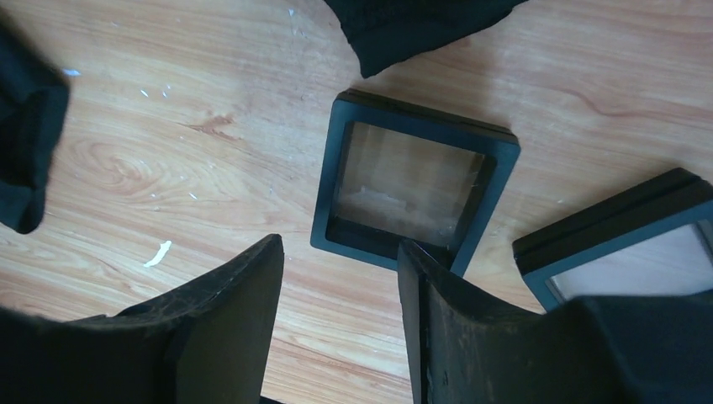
how far to the garment @ <33, 87> from the fingertips
[1] 9 cm
[2] 16 cm
[3] 5 cm
[2]
